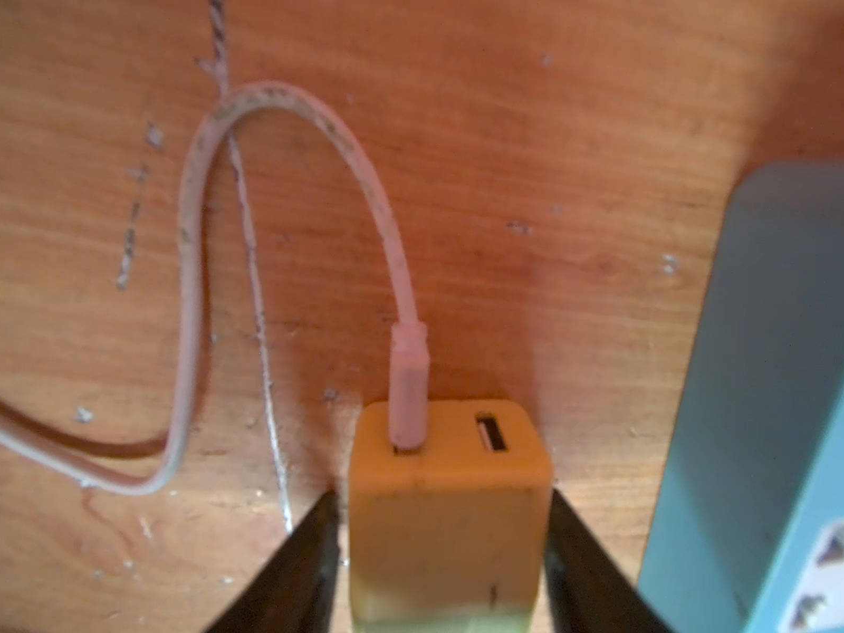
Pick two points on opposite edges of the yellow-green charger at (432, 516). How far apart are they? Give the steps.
Real size ≈ 4.0 cm
Edge pixels: (346, 516), (549, 516)
Size in pixels = 549 − 346 = 203 px
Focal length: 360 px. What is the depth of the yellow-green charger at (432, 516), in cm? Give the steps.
Distance = focal length × real size ÷ size in pixels = 360 × 4.0 ÷ 203 = 7.1 cm
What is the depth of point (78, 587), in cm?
9.7
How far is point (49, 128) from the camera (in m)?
0.063
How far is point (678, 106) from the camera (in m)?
0.072
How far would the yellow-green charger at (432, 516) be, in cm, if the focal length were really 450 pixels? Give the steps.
Distance = focal length × real size ÷ size in pixels = 450 × 4.0 ÷ 203 = 8.9 cm
